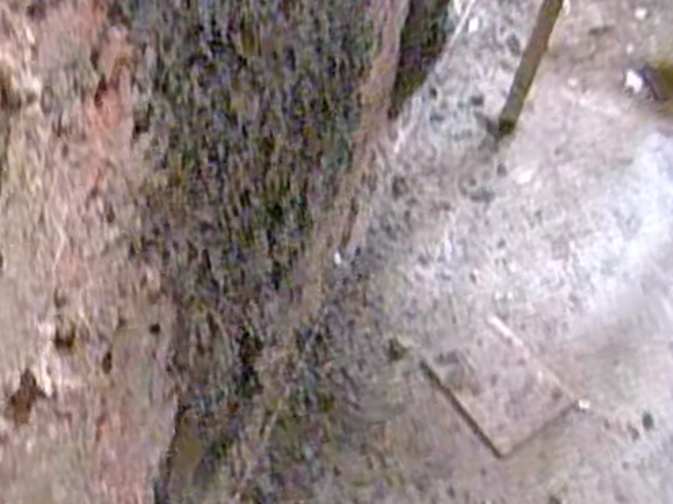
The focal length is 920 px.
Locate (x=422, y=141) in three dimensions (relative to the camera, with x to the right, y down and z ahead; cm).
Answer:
(18.9, -24.4, 202.9)

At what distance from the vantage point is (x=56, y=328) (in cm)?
67.5

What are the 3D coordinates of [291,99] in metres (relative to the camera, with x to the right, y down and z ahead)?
(-0.054, -0.180, 1.081)

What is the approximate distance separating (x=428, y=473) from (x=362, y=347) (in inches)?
10.32

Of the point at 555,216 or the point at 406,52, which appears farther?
the point at 555,216

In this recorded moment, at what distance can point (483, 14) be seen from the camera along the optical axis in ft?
8.323

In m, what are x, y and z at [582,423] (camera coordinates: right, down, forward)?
(0.426, 0.297, 1.609)

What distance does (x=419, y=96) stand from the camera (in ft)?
6.531

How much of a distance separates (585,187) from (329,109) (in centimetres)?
91.1

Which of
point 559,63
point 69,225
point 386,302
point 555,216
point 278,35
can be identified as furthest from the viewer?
point 559,63

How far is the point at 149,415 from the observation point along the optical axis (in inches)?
38.10

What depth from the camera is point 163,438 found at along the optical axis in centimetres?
103.9

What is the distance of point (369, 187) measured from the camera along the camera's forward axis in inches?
72.68

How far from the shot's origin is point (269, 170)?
1.085m

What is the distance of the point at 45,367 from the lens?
669mm

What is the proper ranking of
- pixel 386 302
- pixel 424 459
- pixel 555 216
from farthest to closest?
pixel 555 216 → pixel 386 302 → pixel 424 459

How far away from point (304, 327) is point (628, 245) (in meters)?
0.741

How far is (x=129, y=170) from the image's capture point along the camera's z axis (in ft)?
2.317

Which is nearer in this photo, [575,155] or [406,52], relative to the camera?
[406,52]

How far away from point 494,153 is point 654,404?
617 millimetres

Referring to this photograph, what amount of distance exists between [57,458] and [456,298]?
111.3cm

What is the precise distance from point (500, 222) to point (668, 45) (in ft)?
2.341

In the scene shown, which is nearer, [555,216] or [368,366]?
[368,366]
